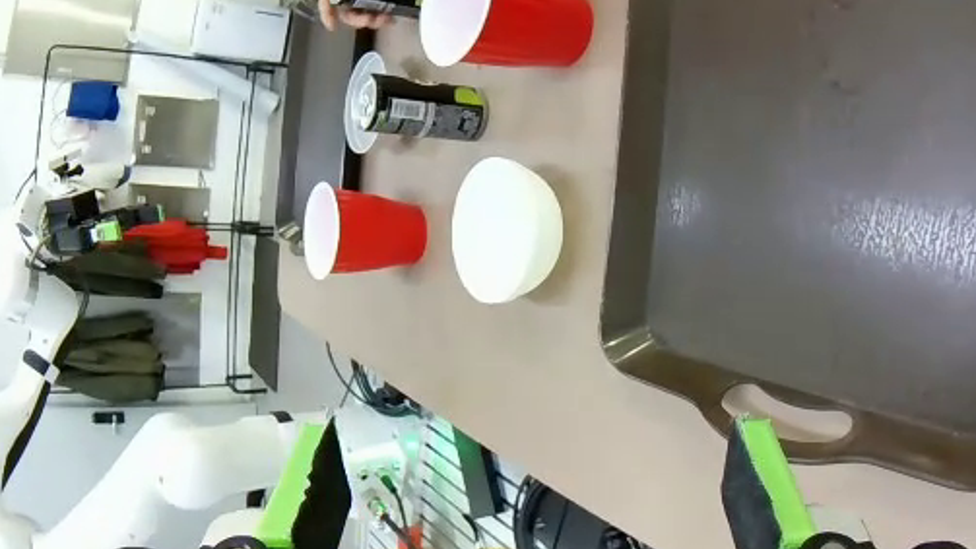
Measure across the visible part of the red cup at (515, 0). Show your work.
Real size: about 12.6 cm
Endpoints: (423, 0), (586, 0)
Size in the image = 586 - 423 = 163 px
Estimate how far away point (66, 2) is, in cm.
339.6
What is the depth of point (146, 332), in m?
3.757
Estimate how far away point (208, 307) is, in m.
4.032
